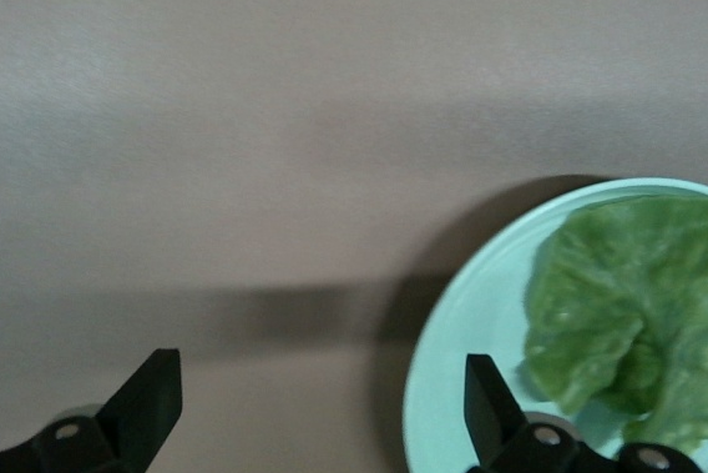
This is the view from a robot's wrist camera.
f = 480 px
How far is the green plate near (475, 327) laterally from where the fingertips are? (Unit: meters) Right 0.063 meters.
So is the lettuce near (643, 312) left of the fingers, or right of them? Right.
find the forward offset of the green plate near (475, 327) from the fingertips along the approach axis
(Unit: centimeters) Approx. 4.5 centimeters.
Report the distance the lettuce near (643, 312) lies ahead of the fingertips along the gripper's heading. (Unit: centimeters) Approx. 4.3 centimeters.
